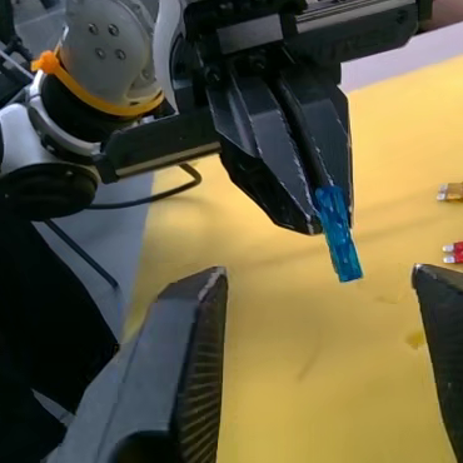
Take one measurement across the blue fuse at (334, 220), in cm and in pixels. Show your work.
Real span ≈ 2.0 cm
Edges: (326, 187), (350, 280)
Span in the image = √((350 - 326)² + (280 - 187)²) = 96 px
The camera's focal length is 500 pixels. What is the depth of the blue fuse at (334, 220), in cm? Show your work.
Distance = focal length · real span / span in the image = 500 · 2.0 / 96 = 10.4 cm
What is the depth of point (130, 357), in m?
0.066
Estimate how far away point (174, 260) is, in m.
0.374
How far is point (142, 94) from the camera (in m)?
0.262
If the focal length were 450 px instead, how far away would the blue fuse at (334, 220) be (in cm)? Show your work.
Distance = focal length · real span / span in the image = 450 · 2.0 / 96 = 9.4 cm
